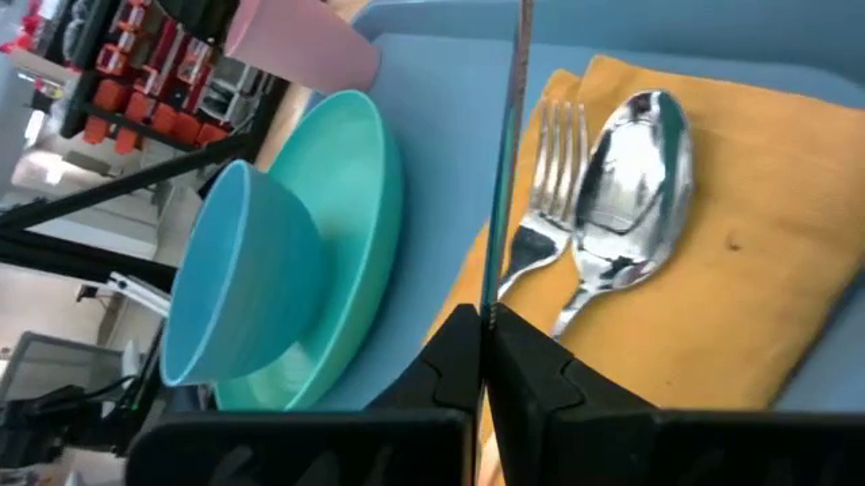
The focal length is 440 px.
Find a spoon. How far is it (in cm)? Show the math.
Position in the image: (635, 181)
Edge pixels: (575, 209), (683, 226)
Apparent size = √((683 - 575)² + (226 - 209)²) = 109 px
True size ≈ 3.3 cm
Depth = focal length · true size / apparent size = 440 · 3.3 / 109 = 13.3 cm
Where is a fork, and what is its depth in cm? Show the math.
Position in the image: (538, 243)
Edge pixels: (533, 269), (571, 105)
Apparent size = √((571 - 533)² + (269 - 105)²) = 168 px
True size ≈ 6.5 cm
Depth = focal length · true size / apparent size = 440 · 6.5 / 168 = 17.0 cm
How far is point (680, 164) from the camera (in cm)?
12.3
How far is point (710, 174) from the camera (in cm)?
12.0
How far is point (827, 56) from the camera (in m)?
0.123
